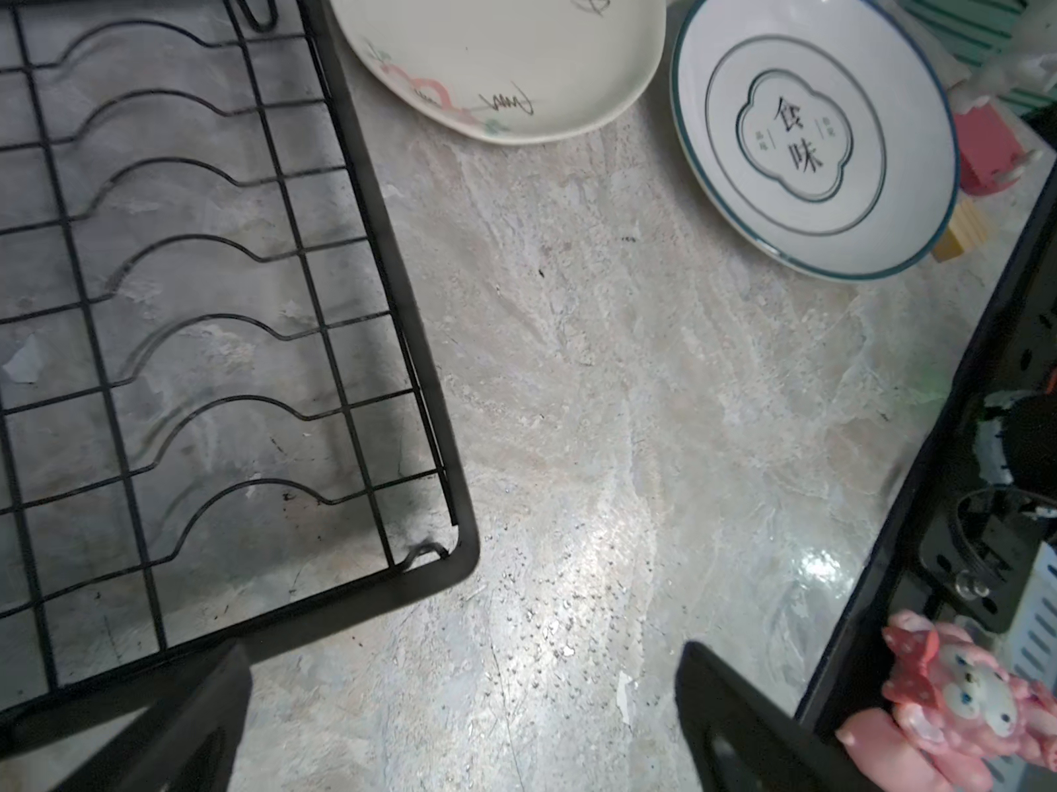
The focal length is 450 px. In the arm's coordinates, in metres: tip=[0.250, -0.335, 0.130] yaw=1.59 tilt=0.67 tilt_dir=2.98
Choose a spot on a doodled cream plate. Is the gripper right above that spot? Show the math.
Doodled cream plate: pixel (517, 70)
Going straight down, the gripper lands at: (423, 572)
Offset right in the image: about 0.052 m
Offset up in the image: about 0.260 m
Image right, in the arm's axes = (cos(yaw), sin(yaw)) = (cos(1.59), sin(1.59)) = (-0.019, 1.000)
Image up, in the arm's axes = (-sin(yaw), cos(yaw)) = (-1.000, -0.019)
Move = offset right * image right + offset up * image up = 0.052 * (-0.019, 1.000) + 0.260 * (-1.000, -0.019) = (-0.261, 0.047) m
New position = tip + move = (0.250, -0.335) + (-0.261, 0.047) = (-0.011, -0.288) m
Length of the move = sqrt((-0.261)^2 + 0.047^2) = 0.265 m
Lined up (within 0.02 m)? 0.265 >= 0.02, so no
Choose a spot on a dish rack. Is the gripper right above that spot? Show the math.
Dish rack: pixel (55, 490)
Going straight down, the gripper lands at: (423, 572)
Offset right in the image: about -0.158 m
Offset up in the image: about 0.037 m
Image right, in the arm's axes = (cos(yaw), sin(yaw)) = (cos(1.59), sin(1.59)) = (-0.019, 1.000)
Image up, in the arm's axes = (-sin(yaw), cos(yaw)) = (-1.000, -0.019)
Move = offset right * image right + offset up * image up = -0.158 * (-0.019, 1.000) + 0.037 * (-1.000, -0.019) = (-0.034, -0.159) m
New position = tip + move = (0.250, -0.335) + (-0.034, -0.159) = (0.216, -0.494) m
Length of the move = sqrt((-0.034)^2 + (-0.159)^2) = 0.163 m
Lined up (within 0.02 m)? 0.163 >= 0.02, so no
